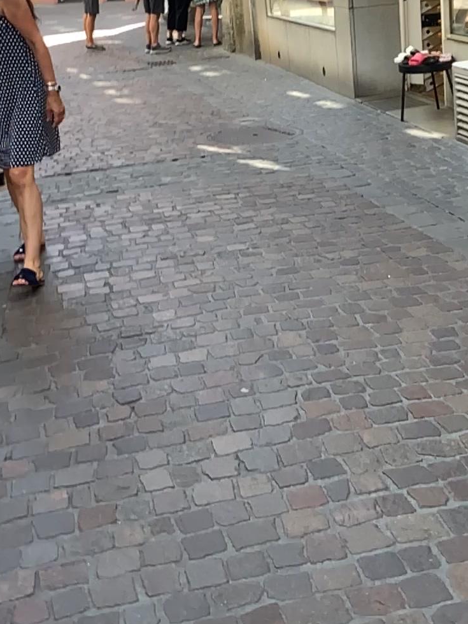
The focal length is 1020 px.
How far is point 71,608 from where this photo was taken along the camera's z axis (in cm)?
235

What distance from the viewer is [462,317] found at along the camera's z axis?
3.77 m

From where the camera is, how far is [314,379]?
11.0ft

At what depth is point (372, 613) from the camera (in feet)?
7.30

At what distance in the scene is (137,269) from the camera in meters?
4.63

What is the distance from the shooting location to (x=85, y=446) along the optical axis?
10.1 feet

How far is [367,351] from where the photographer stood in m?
3.54

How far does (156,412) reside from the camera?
10.6ft

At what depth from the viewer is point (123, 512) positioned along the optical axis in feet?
8.86

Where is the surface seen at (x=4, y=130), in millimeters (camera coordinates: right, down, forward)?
(-1040, -816, 4555)
